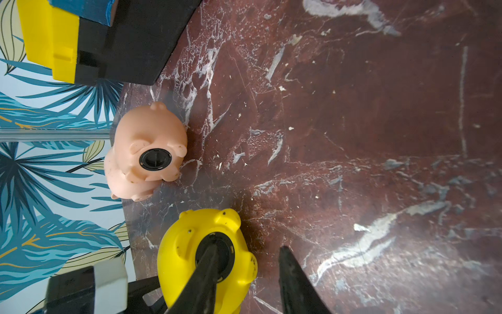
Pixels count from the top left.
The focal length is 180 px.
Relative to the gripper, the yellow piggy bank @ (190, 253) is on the left.
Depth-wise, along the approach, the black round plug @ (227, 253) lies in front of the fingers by six centimetres.
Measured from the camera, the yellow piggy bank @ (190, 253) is seventeen centimetres away.
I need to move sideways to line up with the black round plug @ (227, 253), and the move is two centimetres left.
